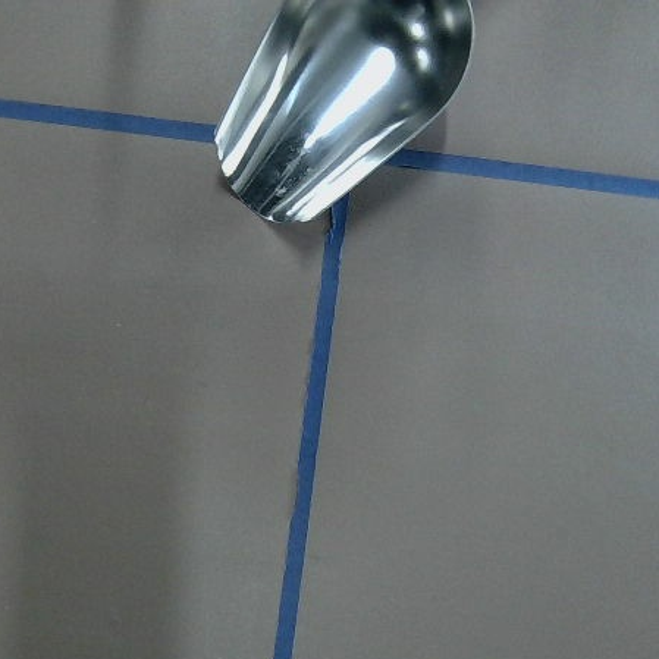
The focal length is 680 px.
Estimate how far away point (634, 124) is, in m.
0.373
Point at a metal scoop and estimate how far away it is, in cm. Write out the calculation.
Position in the image: (348, 77)
Opposite edges: (257, 50), (414, 134)
Size in the image = √((414 - 257)² + (134 - 50)²) = 178 px
Real size ≈ 9.0 cm
Distance = focal length · real size / size in the image = 680 · 9.0 / 178 = 34.4 cm
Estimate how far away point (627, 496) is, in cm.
37.5
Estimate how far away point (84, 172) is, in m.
0.373
